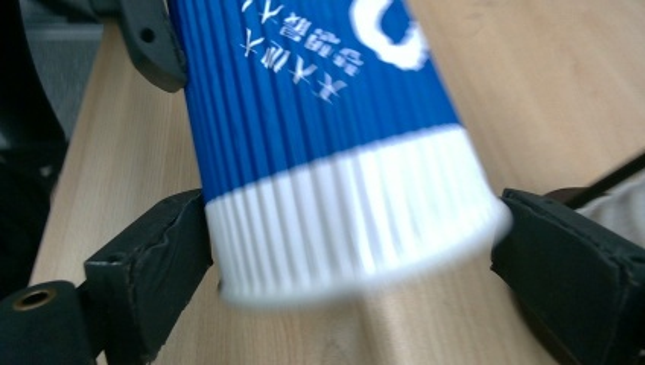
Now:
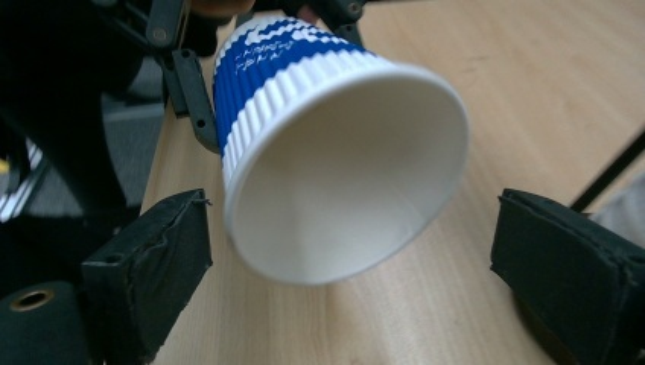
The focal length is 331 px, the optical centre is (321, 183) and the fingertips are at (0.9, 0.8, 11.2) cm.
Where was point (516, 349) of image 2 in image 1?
[506, 333]
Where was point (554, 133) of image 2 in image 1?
[559, 97]
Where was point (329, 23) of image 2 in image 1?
out of view
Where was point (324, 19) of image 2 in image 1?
out of view
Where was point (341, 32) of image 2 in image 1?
out of view
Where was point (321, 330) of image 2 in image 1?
[293, 308]
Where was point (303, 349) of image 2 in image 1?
[271, 329]
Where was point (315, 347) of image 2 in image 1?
[285, 327]
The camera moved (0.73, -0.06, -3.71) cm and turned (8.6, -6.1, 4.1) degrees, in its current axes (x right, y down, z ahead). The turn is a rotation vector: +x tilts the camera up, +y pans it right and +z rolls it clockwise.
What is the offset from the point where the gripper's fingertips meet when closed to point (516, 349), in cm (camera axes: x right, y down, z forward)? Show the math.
Match in image 1: (506, 333)
Lens distortion: small
Without the rotation = (506, 333) rotated by (-8.6, 6.1, -4.1) degrees = (589, 395)
Parallax in x = 589 - 516 = 73 px
Pixels from centre = 589 - 321 = 268 px
Depth = (focal length × move right - pixels from centre × move ahead) / parallax = (331 × 0.73 - 268 × (-3.71)) / 73 = (241.63 - (-994.28)) / 73 = 1235.91 / 73 = 16.9 cm
Right of the camera = (x - centre x) × depth / focal length = (516 - 321) × 16.9 / 331 = 10.0 cm
Down from the camera = (y - centre y) × depth / focal length = (349 - 183) × 16.9 / 331 = 8.5 cm
Offset = (right, down, depth) - fingertips = (10.0, 8.5, 16.9) - (0.9, 0.8, 11.2) = (9.1, 7.7, 5.7) cm
Between the fingers? no
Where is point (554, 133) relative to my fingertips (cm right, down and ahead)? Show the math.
Match in image 1: (559, 97)
Lens distortion: small
Without the rotation = (559, 97) rotated by (-8.6, 6.1, -4.1) degrees = (602, 125)
Parallax in x = 602 - 554 = 48 px
Pixels from centre = 602 - 321 = 281 px
Depth = (focal length × move right - pixels from centre × move ahead) / parallax = (331 × 0.73 - 281 × (-3.71)) / 48 = (241.63 - (-1042.51)) / 48 = 1284.14 / 48 = 26.8 cm
Right of the camera ≈ 19.1 cm
Down from the camera ≈ -4.1 cm
Offset = (right, down, depth) - fingertips = (19.1, -4.1, 26.8) - (0.9, 0.8, 11.2) = (18.2, -4.9, 15.6) cm
Between the fingers? no
